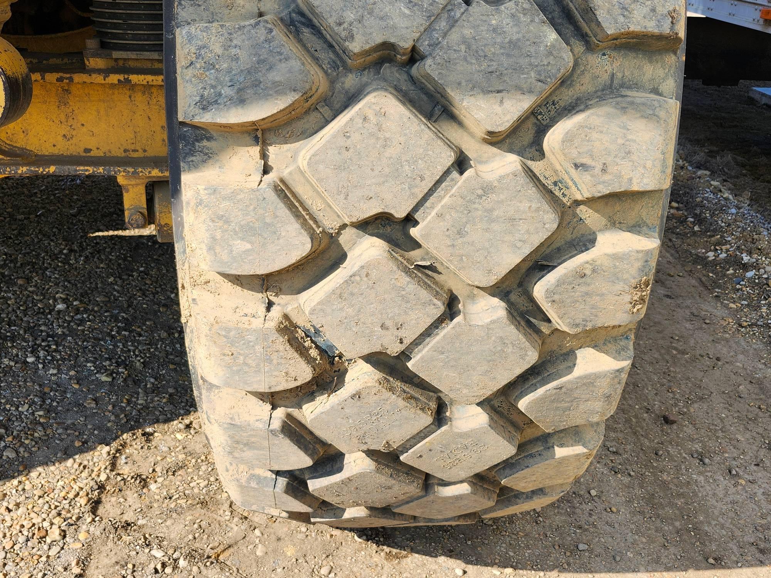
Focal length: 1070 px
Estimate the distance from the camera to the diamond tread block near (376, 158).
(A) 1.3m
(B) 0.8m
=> A
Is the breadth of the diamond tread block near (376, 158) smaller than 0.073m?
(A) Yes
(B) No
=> B
